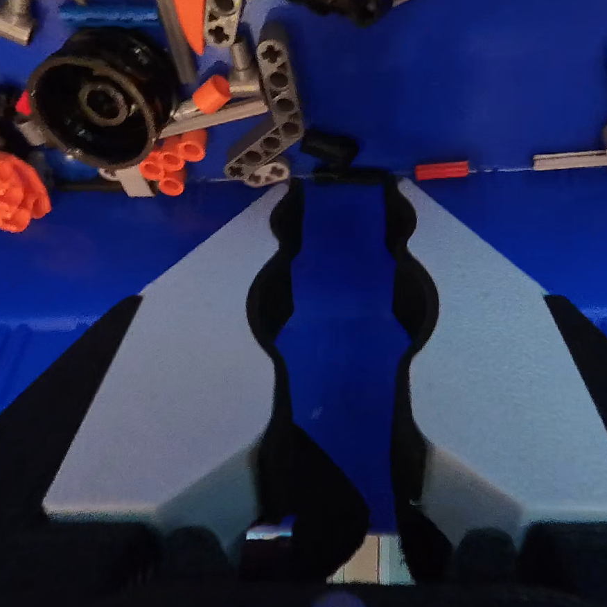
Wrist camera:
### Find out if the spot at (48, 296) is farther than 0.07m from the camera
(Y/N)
Y

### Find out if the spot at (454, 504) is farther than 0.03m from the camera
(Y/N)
Y

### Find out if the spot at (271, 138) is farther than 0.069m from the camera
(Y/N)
Y

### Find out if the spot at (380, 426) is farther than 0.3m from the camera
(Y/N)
N

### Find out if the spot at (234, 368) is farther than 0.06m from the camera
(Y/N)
Y

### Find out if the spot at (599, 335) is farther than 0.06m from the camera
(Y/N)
Y

